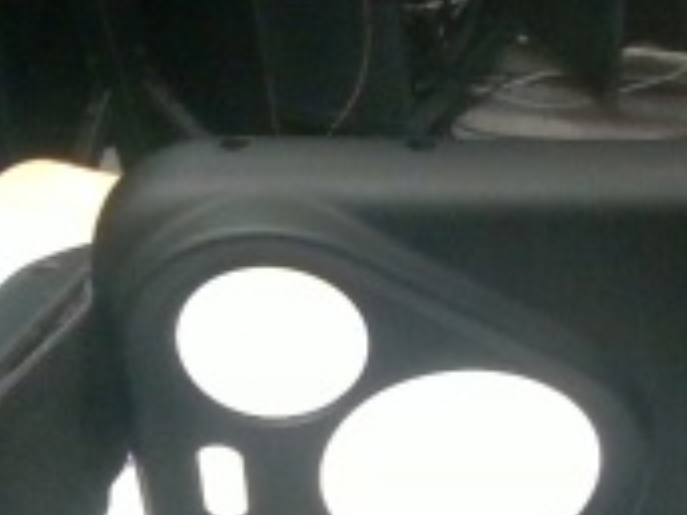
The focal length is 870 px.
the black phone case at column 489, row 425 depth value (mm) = 84
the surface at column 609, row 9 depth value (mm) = 1630
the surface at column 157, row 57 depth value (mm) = 1650
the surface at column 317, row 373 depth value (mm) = 83
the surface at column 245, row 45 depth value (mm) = 1563
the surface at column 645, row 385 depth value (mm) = 83
